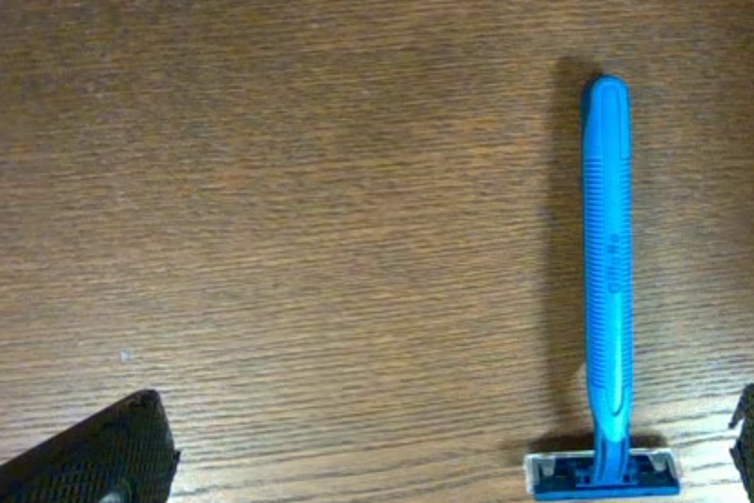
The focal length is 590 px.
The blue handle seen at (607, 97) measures 11 mm across.
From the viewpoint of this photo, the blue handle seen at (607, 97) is 143 mm away.
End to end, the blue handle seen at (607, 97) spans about 107 mm.
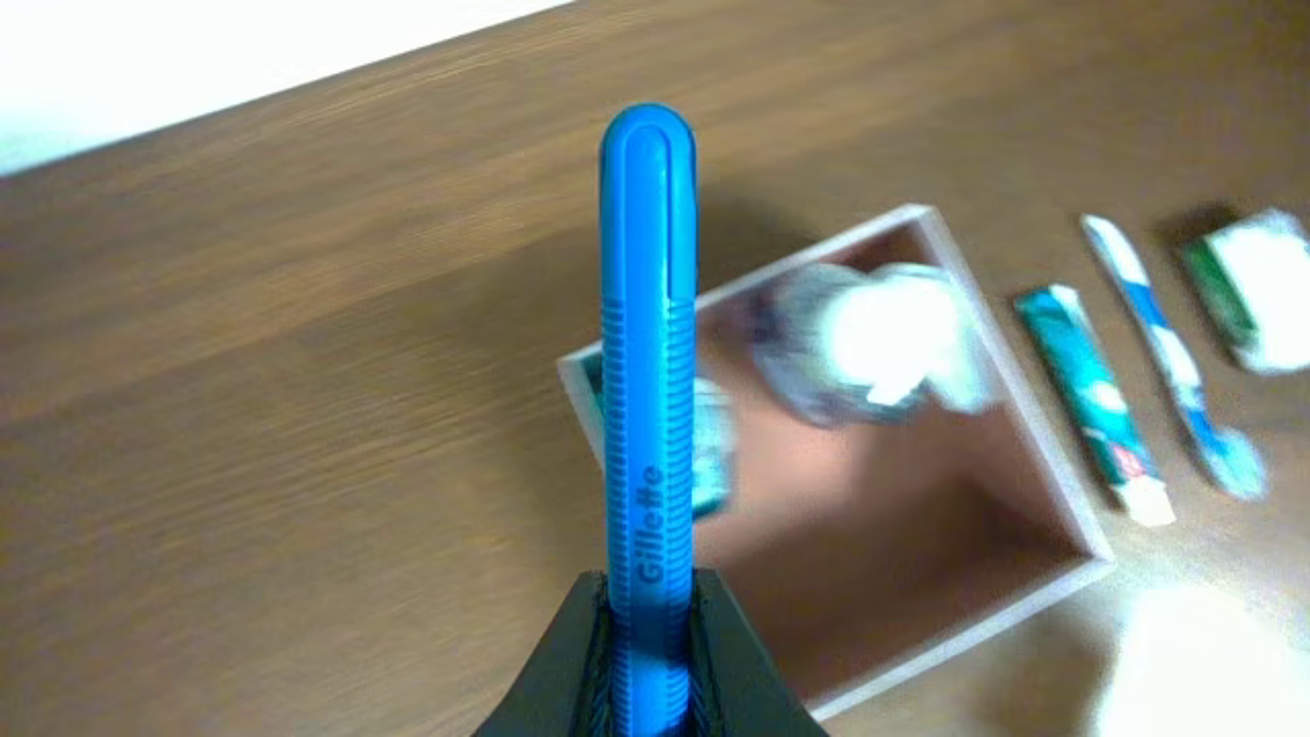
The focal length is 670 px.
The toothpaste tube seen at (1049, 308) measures 29 mm across.
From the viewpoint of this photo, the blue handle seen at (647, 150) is 66 mm away.
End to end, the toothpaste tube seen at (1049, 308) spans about 154 mm.
